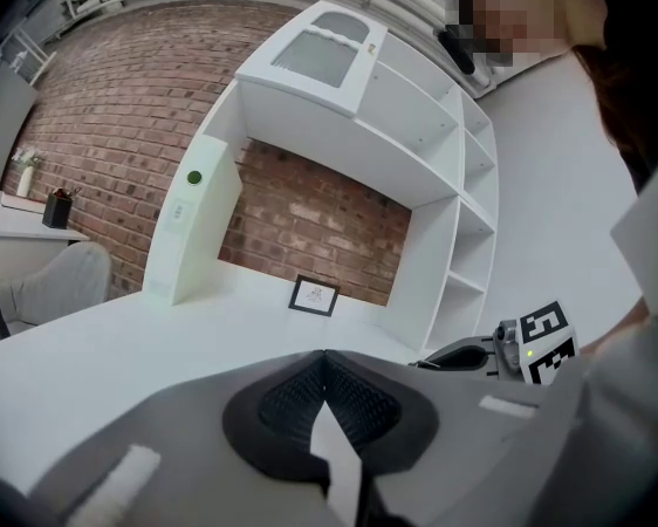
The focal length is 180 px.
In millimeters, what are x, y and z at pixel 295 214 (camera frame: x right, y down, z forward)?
(-123, -180, 631)

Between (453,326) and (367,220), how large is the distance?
57.7 centimetres

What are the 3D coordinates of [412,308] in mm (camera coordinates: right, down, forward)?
(278, 149, 546)

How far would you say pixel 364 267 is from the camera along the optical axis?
28.85 inches

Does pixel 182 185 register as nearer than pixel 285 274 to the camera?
Yes

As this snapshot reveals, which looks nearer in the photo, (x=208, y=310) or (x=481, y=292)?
(x=208, y=310)

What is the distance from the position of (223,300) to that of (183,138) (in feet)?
2.14

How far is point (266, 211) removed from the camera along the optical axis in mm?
598

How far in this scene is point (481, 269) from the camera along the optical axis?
0.58 m

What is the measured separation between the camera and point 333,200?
67.3cm

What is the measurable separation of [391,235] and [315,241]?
1.155 feet

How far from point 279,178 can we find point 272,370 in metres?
0.66

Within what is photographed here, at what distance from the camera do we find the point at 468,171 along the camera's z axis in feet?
2.30

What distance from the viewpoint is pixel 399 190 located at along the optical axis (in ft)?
1.95

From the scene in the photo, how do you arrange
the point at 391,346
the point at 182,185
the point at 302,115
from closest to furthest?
the point at 182,185 < the point at 302,115 < the point at 391,346

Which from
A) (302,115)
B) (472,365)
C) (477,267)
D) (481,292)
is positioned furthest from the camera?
(477,267)

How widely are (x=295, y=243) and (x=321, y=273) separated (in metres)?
0.15

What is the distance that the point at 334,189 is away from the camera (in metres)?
0.67

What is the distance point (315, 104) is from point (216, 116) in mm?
224

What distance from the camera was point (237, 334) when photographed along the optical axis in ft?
0.89

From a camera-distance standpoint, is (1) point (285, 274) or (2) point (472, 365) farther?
(1) point (285, 274)

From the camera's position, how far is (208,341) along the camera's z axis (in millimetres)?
218

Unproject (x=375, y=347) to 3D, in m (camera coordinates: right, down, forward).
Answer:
(0.120, 0.217, 0.425)
